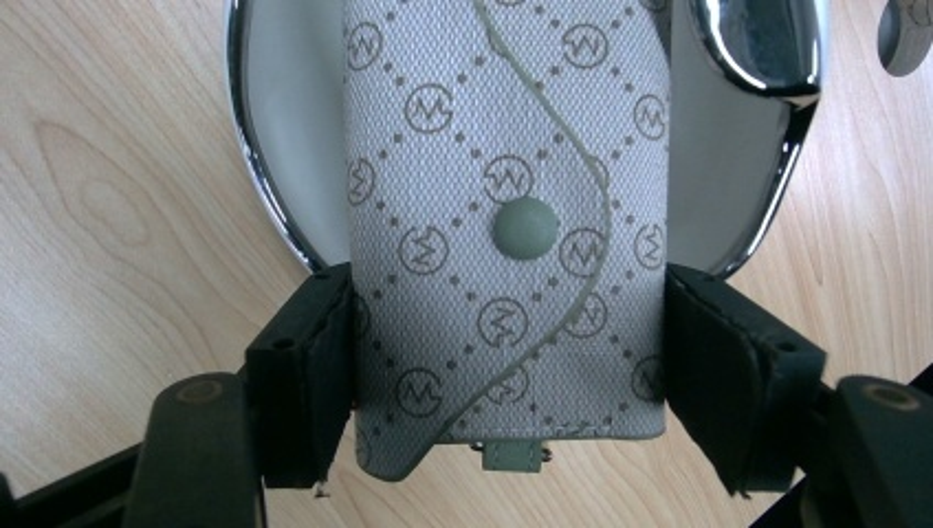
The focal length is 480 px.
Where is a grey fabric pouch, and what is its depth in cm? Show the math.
Pixel: (500, 232)
Endpoints: (353, 239), (663, 239)
Span in pixels = 663 - 353 = 310 px
True span ≈ 5.2 cm
Depth = focal length × true span / span in pixels = 480 × 5.2 / 310 = 8.1 cm
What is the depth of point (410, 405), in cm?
7.9
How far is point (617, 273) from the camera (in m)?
0.079
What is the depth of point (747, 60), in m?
0.086
